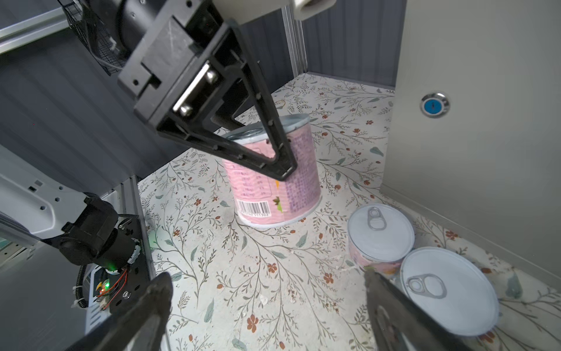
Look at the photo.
**Question:** dist the spot at (282, 179) to the spot at (73, 79) in cm?
**Answer:** approx 64.0 cm

**Question:** how far is it the spot at (36, 249) to the spot at (502, 279)
In cm, please.
**Answer:** I get 95.4 cm.

**Question:** What's the range from the camera to the spot at (282, 179) in cm?
**Answer:** Approximately 12.3 cm.

**Question:** Quick one: depth of the spot at (73, 79) in cm?
**Answer:** 48.0 cm, roughly.

**Question:** Which is further into the scene, the spot at (246, 309) or the spot at (36, 249)?
**Answer:** The spot at (36, 249) sits farther back.

